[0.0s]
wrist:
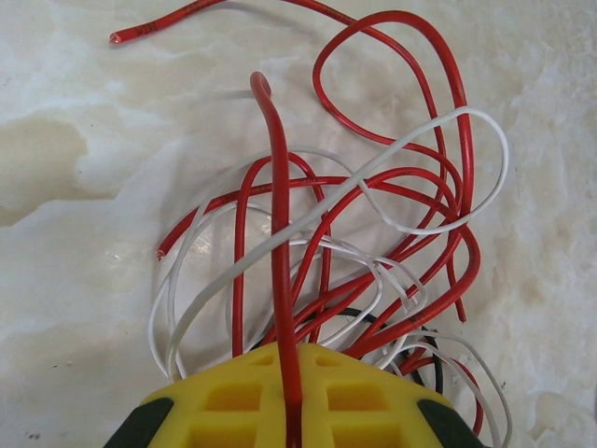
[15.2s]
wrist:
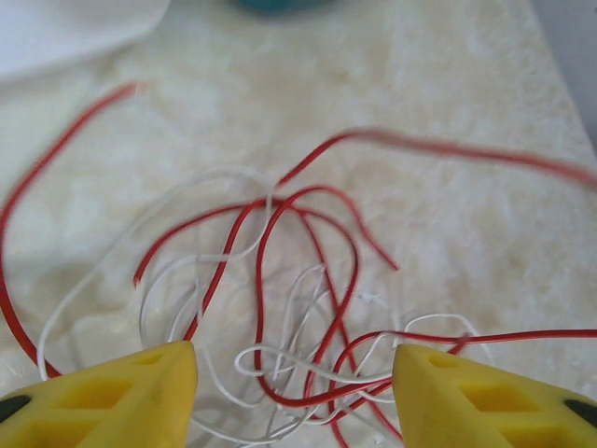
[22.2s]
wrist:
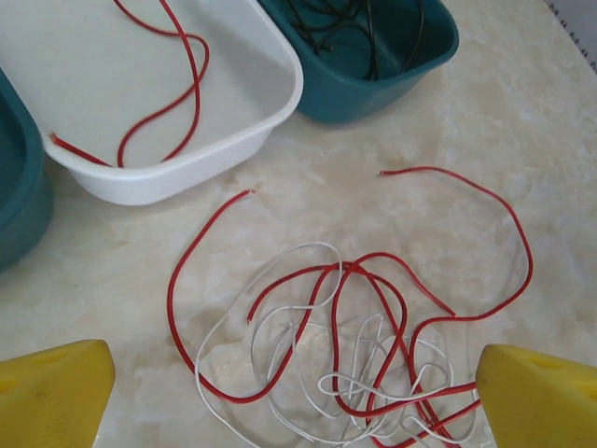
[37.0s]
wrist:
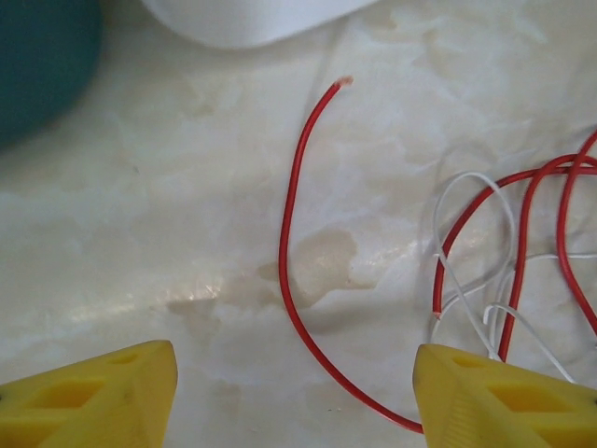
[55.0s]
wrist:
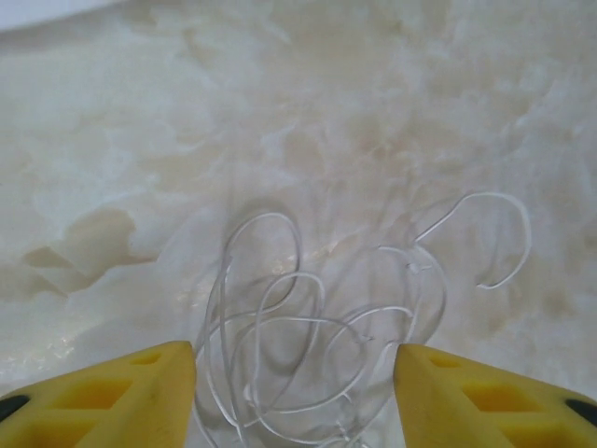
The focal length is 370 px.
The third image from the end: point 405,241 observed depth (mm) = 296
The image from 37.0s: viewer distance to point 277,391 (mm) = 139
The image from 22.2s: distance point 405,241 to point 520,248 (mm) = 122
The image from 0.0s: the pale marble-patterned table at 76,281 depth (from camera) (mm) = 104
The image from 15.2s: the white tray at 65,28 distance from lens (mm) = 134
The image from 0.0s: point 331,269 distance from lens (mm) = 153
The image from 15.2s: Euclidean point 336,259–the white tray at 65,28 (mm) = 166
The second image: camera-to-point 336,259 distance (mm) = 218
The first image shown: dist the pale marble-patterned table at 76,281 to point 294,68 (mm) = 114
